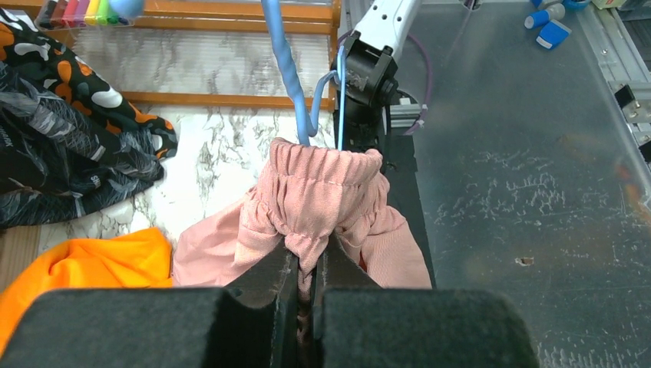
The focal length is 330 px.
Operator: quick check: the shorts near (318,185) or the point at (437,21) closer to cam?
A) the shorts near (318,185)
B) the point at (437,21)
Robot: A
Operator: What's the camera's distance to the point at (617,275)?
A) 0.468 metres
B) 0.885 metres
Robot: A
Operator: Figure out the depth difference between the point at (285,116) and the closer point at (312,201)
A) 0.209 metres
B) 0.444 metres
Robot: B
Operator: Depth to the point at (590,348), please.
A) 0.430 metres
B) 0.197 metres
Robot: A
